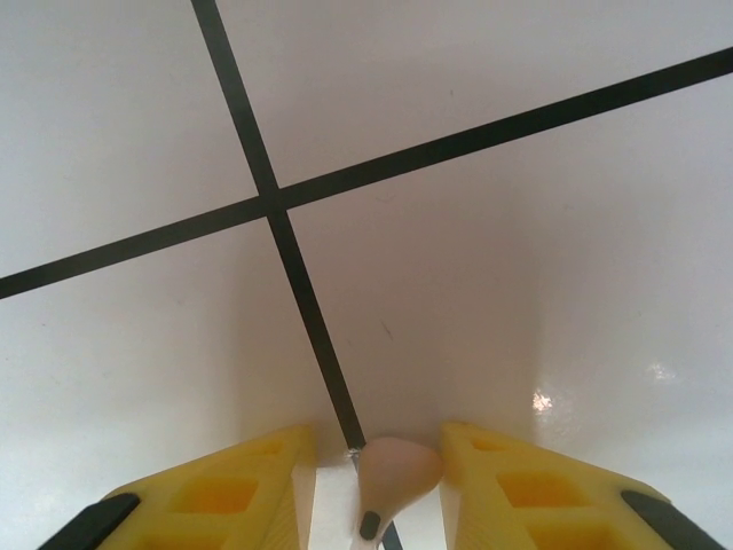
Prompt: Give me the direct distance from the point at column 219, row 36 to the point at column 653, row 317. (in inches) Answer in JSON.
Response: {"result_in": 3.7}

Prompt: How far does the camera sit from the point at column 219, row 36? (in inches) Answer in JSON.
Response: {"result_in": 3.1}

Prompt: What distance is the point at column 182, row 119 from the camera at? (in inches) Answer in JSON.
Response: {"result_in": 3.2}

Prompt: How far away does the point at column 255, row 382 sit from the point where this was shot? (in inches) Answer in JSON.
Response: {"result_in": 3.7}

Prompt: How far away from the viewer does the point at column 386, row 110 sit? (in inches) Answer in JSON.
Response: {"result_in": 3.1}

